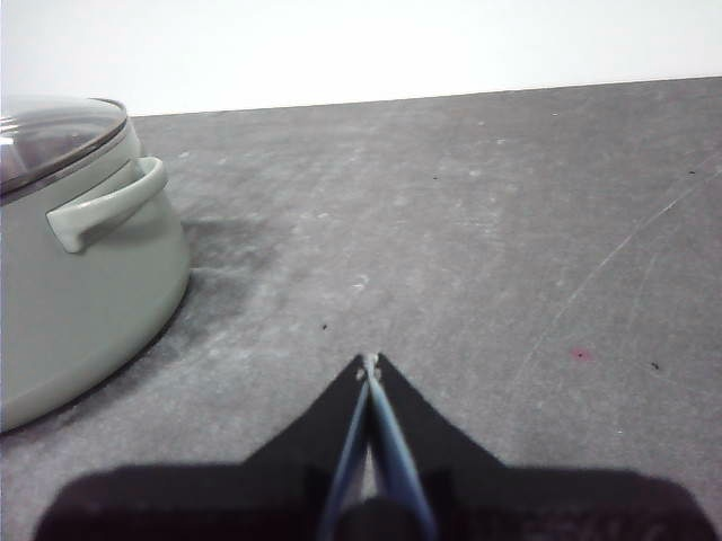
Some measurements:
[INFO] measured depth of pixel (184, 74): 85.4 cm
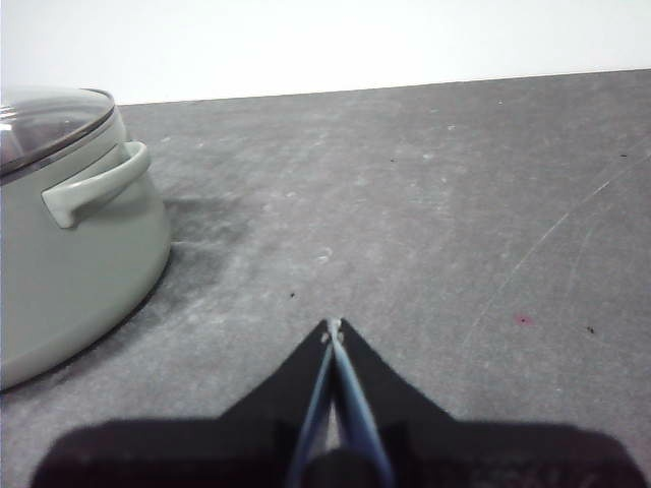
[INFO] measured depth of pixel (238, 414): 7.9 cm
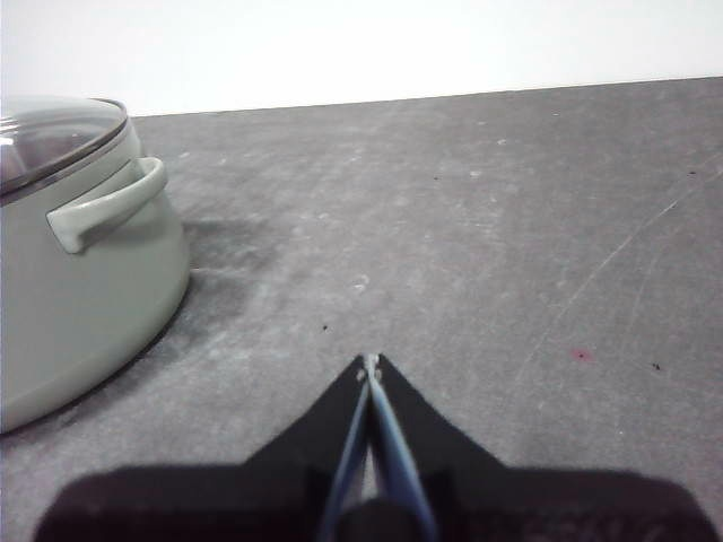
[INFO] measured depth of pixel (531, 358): 28.8 cm
